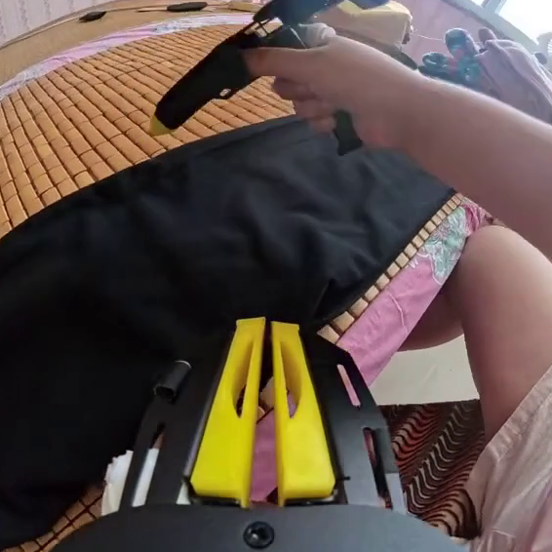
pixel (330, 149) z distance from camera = 425 mm
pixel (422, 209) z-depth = 431 mm
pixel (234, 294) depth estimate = 280 mm
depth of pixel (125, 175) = 325 mm
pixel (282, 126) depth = 430 mm
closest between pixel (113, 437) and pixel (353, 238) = pixel (113, 437)
